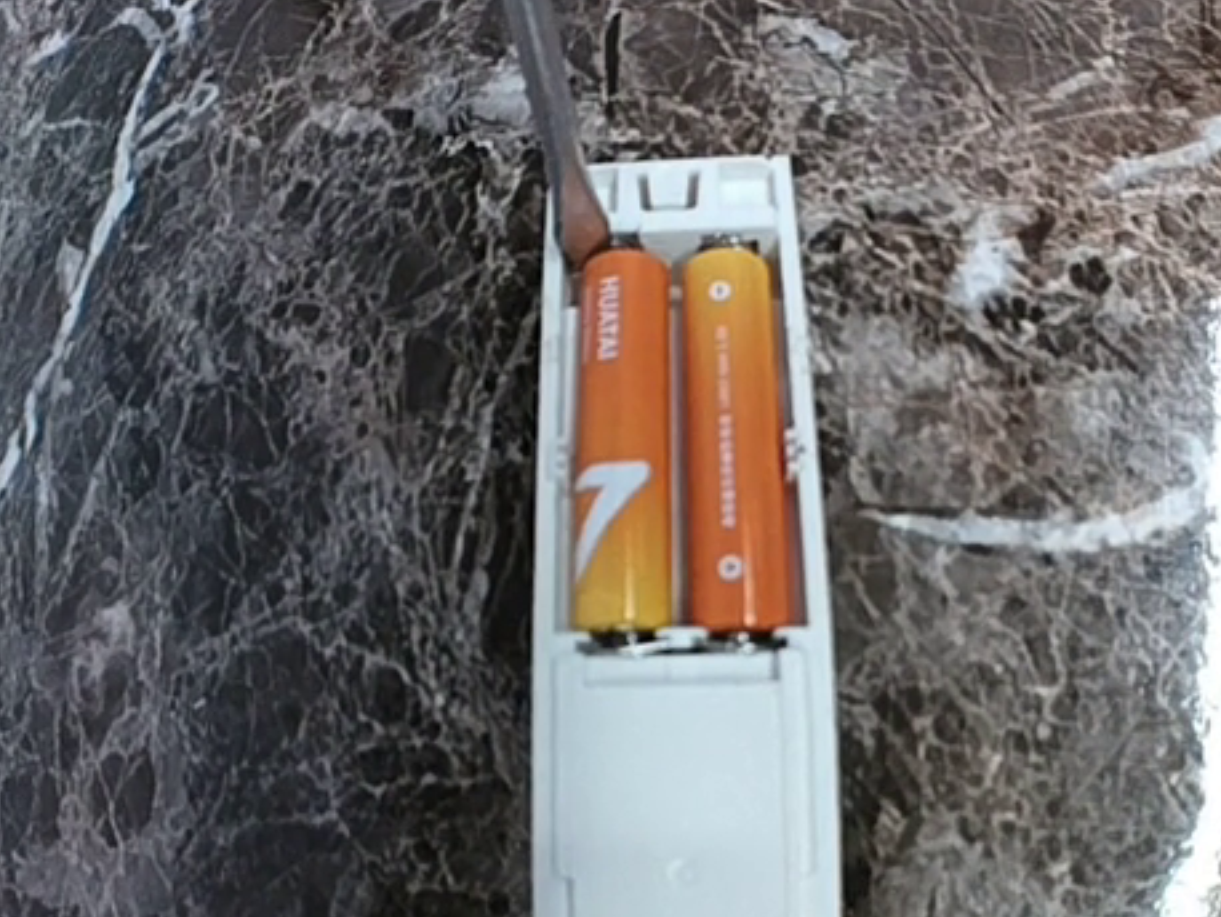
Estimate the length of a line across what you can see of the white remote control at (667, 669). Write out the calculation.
Physical span ≈ 2.9 cm
Edge pixels: (534, 671), (832, 667)
Span in the image = sqrt((832 - 534)^2 + (671 - 667)^2) = 298 px
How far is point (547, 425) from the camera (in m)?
0.10
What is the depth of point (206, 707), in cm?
13.1
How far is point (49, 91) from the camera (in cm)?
16.2
